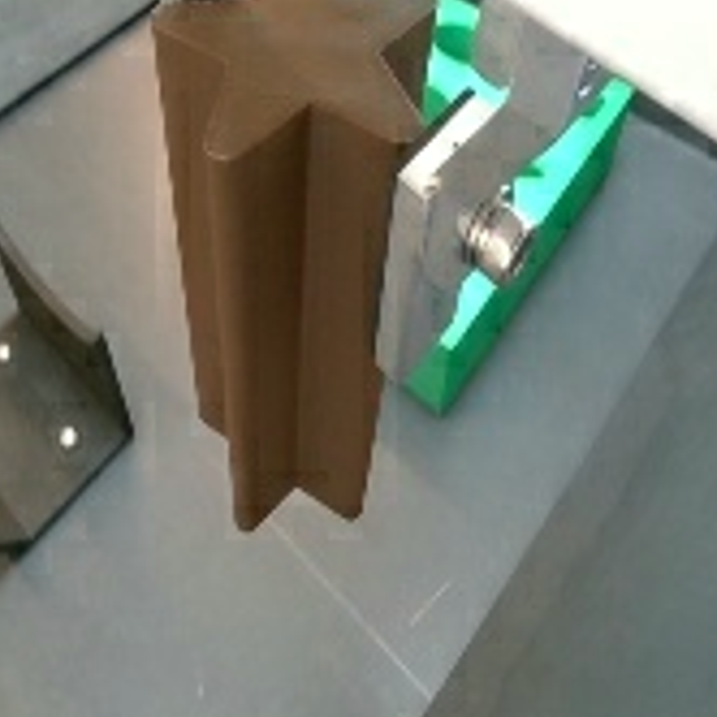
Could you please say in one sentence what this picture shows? A brown star-shaped block stands upright on a grey surface, next to a metal and green part with a bolt in it.
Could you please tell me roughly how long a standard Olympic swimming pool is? About 50 metres
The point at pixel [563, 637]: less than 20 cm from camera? no
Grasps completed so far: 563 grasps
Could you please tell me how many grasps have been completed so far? 563 grasps
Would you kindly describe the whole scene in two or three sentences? A tall brown block with a star-shaped top is in the middle of the view, over a flat grey surface with a few pale scratches. To its right is a shiny metal piece with a bolt, set against a bright green part. At the left edge there is a dark bracket-like piece with small bright spots that look like holes.
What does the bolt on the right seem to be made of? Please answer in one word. Metal
